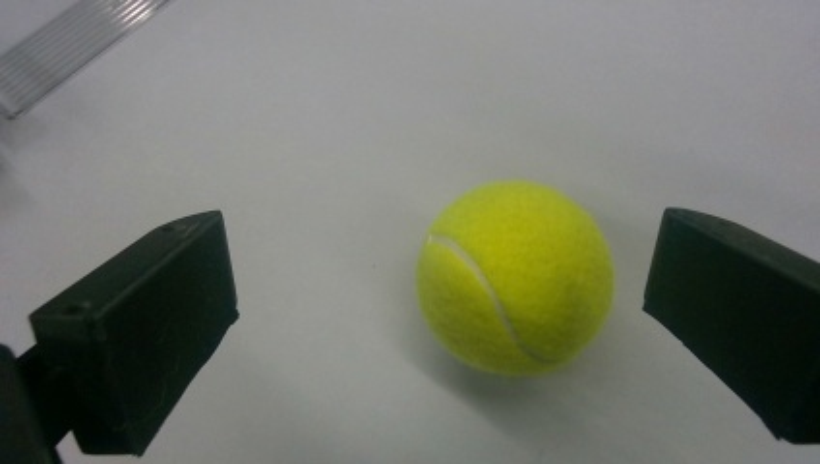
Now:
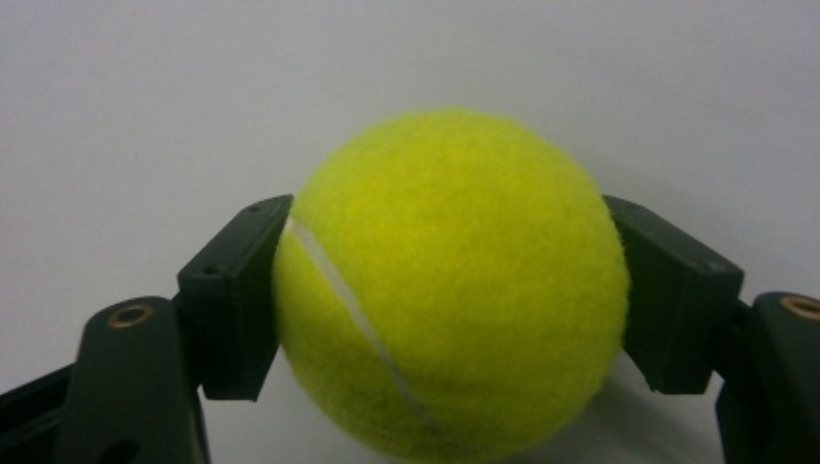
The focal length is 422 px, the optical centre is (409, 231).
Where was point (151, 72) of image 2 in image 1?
[290, 143]
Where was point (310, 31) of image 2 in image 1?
[404, 121]
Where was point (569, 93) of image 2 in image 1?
[584, 169]
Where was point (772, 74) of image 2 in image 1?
[716, 162]
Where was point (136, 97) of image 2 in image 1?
[280, 160]
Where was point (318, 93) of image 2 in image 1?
[411, 163]
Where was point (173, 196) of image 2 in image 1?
[310, 227]
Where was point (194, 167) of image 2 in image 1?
[324, 208]
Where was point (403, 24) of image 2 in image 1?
[470, 119]
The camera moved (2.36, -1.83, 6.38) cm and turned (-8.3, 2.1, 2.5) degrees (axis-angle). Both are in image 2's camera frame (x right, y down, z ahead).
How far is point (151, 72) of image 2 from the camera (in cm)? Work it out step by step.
In image 1: (290, 143)
Lens distortion: small
Corrected for the turn = (290, 143) rotated by (8.3, -2.1, -2.5) degrees = (262, 81)
Disparity in x = 262 - 151 = 111 px
Pixels from centre = 262 - 409 = -147 px
Depth = (focal length * move right - pixels from centre * move ahead) / disparity = (422 * 2.36 - (-147) * 6.38) / 111 = (995.92 - (-937.86)) / 111 = 1933.78 / 111 = 17.4 cm
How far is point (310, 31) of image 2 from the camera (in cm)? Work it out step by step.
In image 1: (404, 121)
Lens distortion: small
Corrected for the turn = (404, 121) rotated by (8.3, -2.1, -2.5) degrees = (381, 53)
Disparity in x = 381 - 310 = 71 px
Pixels from centre = 381 - 409 = -28 px
Depth = (focal length * move right - pixels from centre * move ahead) / disparity = (422 * 2.36 - (-28) * 6.38) / 71 = (995.92 - (-178.64)) / 71 = 1174.56 / 71 = 16.5 cm
